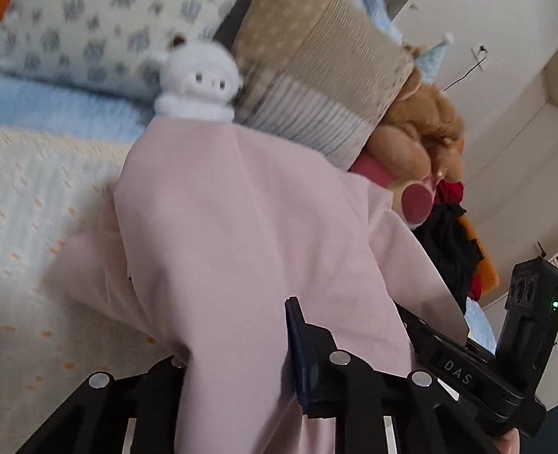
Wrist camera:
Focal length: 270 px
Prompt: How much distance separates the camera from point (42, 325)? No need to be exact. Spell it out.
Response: Five inches.

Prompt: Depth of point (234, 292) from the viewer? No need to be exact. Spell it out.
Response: Four inches.

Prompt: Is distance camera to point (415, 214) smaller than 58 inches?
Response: Yep.

